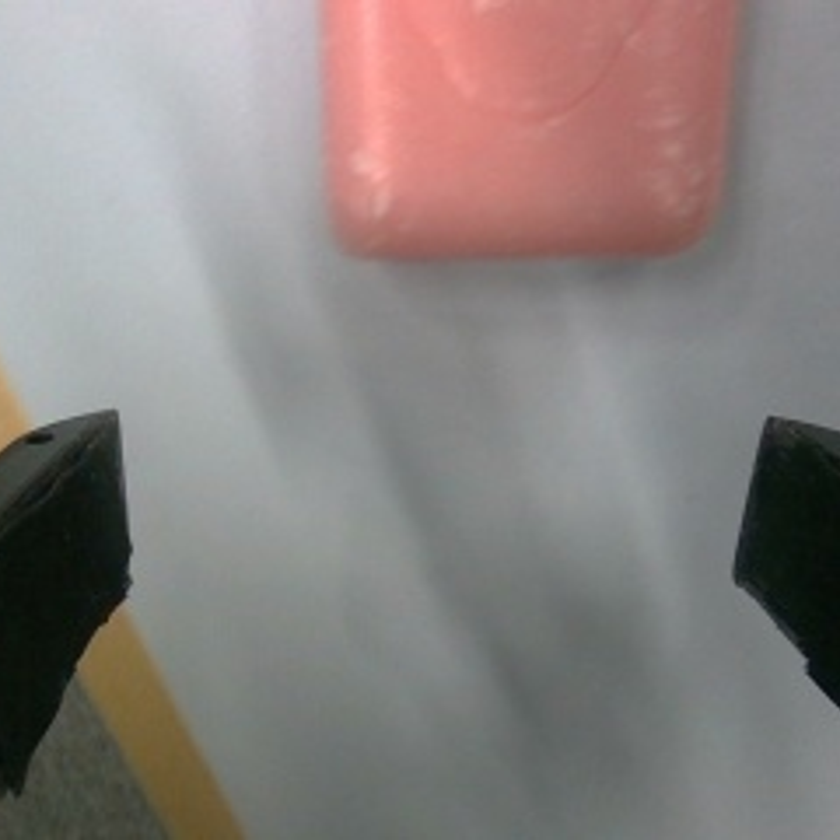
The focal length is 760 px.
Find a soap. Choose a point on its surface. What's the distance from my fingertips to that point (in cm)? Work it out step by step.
Where the fingertips would meet: pixel (416, 463), depth ≈ 11.2 cm
Soap: pixel (530, 117), depth ≈ 9.6 cm
Forward = object depth − fingertip depth = 9.6 − 11.2 = -1.6 cm
Right of the fingertips ≈ 1.3 cm
Down from the fingertips ≈ -4.5 cm
Total distance = √(forward² + right² + down²) = √((-1.6)² + 1.3² + (-4.5)²) = 4.9 cm
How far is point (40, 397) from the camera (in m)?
0.15
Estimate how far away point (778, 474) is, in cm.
8.7
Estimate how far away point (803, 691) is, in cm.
15.1
